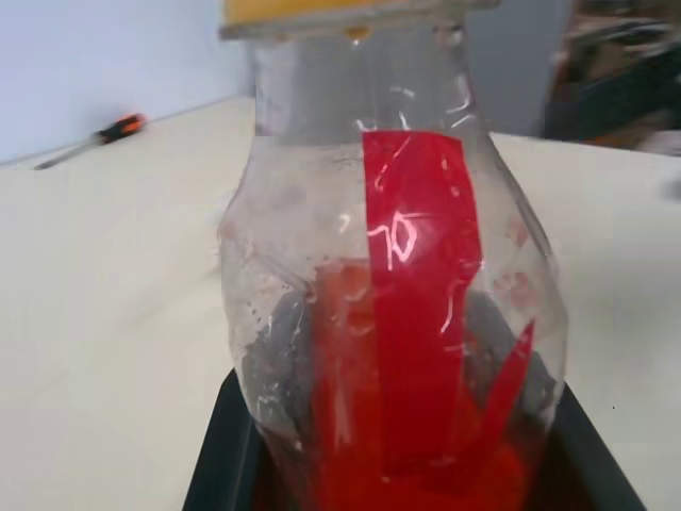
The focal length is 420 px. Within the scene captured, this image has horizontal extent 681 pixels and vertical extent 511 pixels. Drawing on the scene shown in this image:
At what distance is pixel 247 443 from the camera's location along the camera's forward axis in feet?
0.203
